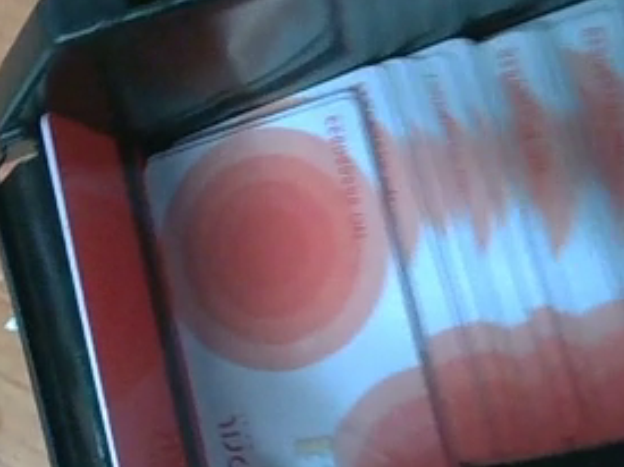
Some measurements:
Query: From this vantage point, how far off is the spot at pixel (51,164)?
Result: 16.6 cm
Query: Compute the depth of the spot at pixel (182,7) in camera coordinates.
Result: 13.8 cm
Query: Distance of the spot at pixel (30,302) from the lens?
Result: 17.5 cm
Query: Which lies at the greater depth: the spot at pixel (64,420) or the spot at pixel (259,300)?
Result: the spot at pixel (259,300)
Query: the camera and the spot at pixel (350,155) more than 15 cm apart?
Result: yes
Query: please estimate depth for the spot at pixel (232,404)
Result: 19.9 cm
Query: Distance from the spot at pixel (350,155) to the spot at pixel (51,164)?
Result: 6.6 cm
